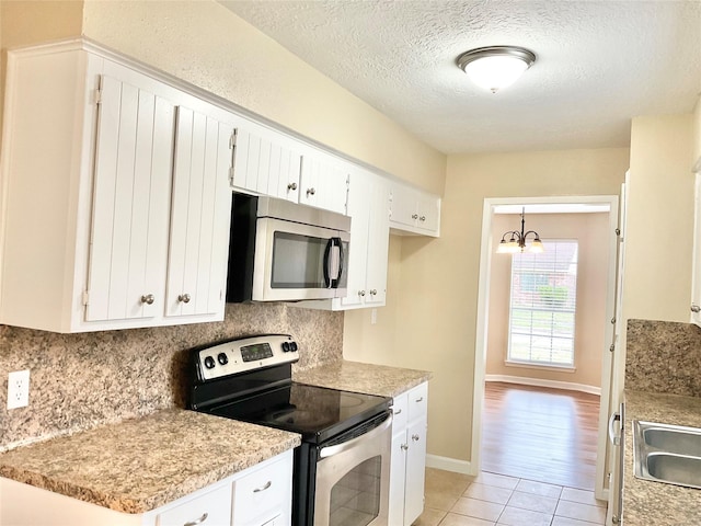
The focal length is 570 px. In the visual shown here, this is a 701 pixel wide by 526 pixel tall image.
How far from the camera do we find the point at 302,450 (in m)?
2.12

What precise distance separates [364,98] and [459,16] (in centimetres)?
106

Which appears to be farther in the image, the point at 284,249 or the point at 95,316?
the point at 284,249

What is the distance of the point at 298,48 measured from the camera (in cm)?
247

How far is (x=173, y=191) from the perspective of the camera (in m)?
1.93

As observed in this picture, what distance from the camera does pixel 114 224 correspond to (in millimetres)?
1722

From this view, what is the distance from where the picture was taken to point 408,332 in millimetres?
4637

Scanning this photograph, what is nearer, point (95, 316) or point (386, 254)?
point (95, 316)

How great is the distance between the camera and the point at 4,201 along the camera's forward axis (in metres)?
1.72

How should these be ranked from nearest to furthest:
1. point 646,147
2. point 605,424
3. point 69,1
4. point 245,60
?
1. point 69,1
2. point 245,60
3. point 646,147
4. point 605,424

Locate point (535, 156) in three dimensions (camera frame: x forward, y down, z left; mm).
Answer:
(4227, -793, -1370)

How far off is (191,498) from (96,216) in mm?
850

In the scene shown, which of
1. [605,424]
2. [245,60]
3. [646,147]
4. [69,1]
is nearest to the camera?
[69,1]

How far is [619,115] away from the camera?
324 cm

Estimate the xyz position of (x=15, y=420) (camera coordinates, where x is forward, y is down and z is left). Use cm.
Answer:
(175, 48, 103)

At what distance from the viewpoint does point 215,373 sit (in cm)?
243

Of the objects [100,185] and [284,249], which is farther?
[284,249]

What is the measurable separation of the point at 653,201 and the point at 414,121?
1443 millimetres

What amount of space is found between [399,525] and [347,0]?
256cm

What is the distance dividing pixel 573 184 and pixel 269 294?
2724 mm

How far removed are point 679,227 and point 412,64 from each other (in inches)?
68.7

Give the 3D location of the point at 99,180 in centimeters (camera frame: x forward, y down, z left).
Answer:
(167, -24, 74)

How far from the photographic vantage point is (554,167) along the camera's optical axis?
13.7 ft
